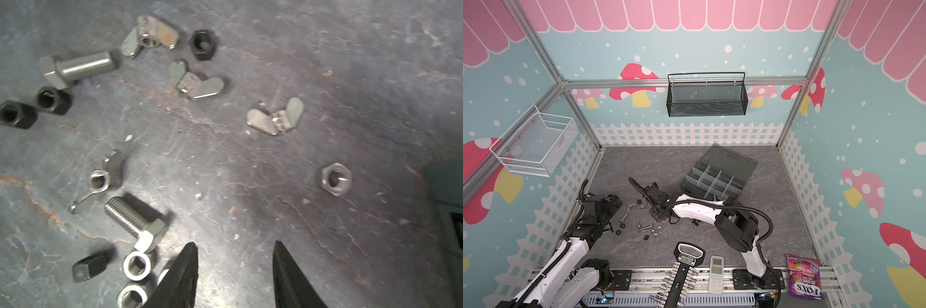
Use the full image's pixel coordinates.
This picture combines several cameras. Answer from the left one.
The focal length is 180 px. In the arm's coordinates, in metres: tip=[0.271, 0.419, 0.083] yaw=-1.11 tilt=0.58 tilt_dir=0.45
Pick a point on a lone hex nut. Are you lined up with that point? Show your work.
Lone hex nut: at (336, 178)
Where the gripper would land: (232, 222)
Offset right in the image ≈ 0.089 m
Offset up in the image ≈ 0.035 m
Image right, in the arm's axes = (cos(yaw), sin(yaw)) = (cos(-1.11), sin(-1.11)) = (0.445, -0.896)
Image up, in the arm's axes = (-sin(yaw), cos(yaw)) = (0.896, 0.445)
Move = offset right × image right + offset up × image up = 0.089 × (0.445, -0.896) + 0.035 × (0.896, 0.445) = (0.071, -0.064) m
New position = tip + move = (0.271, 0.419) + (0.071, -0.064) = (0.342, 0.355) m
Distance to move = √(0.071² + (-0.064)²) = 0.096 m
Lined up (within 0.02 m)? 0.096 ≥ 0.02, so no
